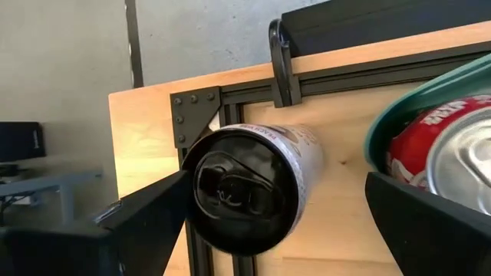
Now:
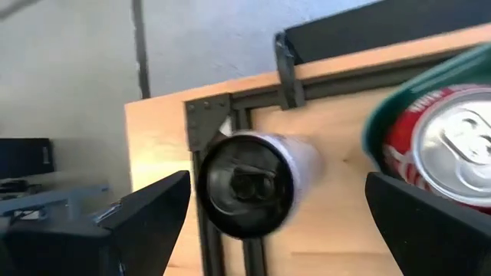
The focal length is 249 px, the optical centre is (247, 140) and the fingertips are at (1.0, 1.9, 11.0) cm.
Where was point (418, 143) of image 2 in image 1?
[433, 163]
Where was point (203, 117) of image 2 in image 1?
[190, 112]
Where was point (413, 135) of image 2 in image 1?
[429, 153]
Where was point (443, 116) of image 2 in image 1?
[465, 133]
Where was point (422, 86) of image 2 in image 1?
[432, 89]
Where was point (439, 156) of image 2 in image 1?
[457, 180]
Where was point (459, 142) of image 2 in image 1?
[482, 166]
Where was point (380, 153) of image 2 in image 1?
[383, 163]
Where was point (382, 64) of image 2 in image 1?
[387, 61]
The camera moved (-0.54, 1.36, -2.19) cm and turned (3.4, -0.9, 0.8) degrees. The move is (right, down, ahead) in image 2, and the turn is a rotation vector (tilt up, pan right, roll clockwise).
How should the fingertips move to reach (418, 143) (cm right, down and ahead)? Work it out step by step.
In image 1: (433, 163)
Lens distortion: small
With the camera's turn undone = (433, 163) rotated by (-3.4, 0.9, -0.8) degrees = (441, 176)
Shift in y = 176 - 143 = 33 px
Pixels from centre = 176 - 140 = 36 px
Depth = (focal length * move down - pixels from centre * move ahead) / shift = (249 * 1.36 - 36 * (-2.19)) / 33 = (338.64 - (-78.84)) / 33 = 417.48 / 33 = 12.7 cm
Right of the camera = (x - centre x) * depth / focal length = (418 - 247) * 12.7 / 249 = 8.7 cm
Down from the camera = (y - centre y) * depth / focal length = (143 - 140) * 12.7 / 249 = 0.2 cm
Offset = (right, down, depth) - fingertips = (8.7, 0.2, 12.7) - (1.0, 1.9, 11.0) = (7.7, -1.7, 1.7) cm
Is that point where the fingertips would close? no
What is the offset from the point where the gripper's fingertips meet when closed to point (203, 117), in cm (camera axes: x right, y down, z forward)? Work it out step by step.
In image 1: (190, 112)
Lens distortion: small
With the camera's turn undone = (190, 112) rotated by (-3.4, 0.9, -0.8) degrees = (194, 128)
Shift in y = 128 - 117 = 11 px
Pixels from centre = 128 - 140 = -12 px
Depth = (focal length * move down - pixels from centre * move ahead) / shift = (249 * 1.36 - (-12) * (-2.19)) / 11 = (338.64 - 26.28) / 11 = 312.36 / 11 = 28.4 cm
Right of the camera = (x - centre x) * depth / focal length = (203 - 247) * 28.4 / 249 = -5.0 cm
Down from the camera = (y - centre y) * depth / focal length = (117 - 140) * 28.4 / 249 = -2.6 cm
Offset = (right, down, depth) - fingertips = (-5.0, -2.6, 28.4) - (1.0, 1.9, 11.0) = (-6.0, -4.5, 17.4) cm
Is that point where the fingertips would close? no
